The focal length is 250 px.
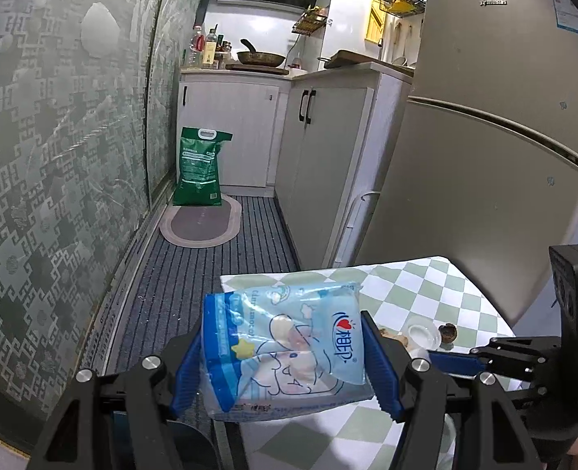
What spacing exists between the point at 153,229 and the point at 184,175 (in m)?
0.38

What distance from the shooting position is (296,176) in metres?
1.02

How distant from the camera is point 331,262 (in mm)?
691

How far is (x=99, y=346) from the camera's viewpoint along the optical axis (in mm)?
443

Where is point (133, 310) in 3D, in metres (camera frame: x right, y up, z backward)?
(-0.487, -0.232, -0.656)

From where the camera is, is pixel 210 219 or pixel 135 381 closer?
pixel 135 381

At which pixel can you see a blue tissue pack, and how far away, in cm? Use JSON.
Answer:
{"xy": [282, 346], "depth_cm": 9.0}

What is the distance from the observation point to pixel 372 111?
492 mm

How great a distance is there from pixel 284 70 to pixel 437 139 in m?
1.07

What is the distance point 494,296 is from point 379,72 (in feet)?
1.58

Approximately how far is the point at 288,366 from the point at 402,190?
0.47m

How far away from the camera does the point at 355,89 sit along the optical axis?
0.52 meters

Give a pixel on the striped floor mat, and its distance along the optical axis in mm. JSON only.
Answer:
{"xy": [204, 272], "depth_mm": 875}

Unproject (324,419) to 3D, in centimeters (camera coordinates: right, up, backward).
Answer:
(2.3, -11.6, -12.8)

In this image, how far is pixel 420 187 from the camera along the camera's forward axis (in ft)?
1.38

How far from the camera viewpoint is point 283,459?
0.316ft

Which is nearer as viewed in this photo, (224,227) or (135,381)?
(135,381)

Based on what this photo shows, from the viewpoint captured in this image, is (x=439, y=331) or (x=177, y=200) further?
(x=177, y=200)

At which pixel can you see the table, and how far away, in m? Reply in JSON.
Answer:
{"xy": [443, 287], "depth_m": 0.263}

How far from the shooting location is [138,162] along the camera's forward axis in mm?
757
